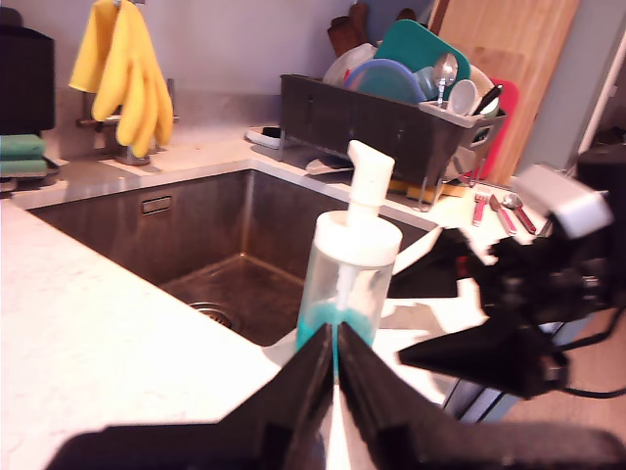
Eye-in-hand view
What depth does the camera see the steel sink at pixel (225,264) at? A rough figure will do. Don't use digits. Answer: Eight hundred forty-two millimetres.
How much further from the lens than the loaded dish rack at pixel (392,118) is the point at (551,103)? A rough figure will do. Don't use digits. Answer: Four hundred fifty-five millimetres.
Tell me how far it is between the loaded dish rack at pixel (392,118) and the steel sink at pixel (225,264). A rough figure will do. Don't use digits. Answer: Four hundred seven millimetres.
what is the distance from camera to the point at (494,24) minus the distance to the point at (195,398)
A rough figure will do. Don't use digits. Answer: Seven hundred ninety-three millimetres.
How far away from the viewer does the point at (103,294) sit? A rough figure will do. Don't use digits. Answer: Three hundred sixty-eight millimetres.
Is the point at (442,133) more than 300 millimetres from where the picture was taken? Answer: Yes.
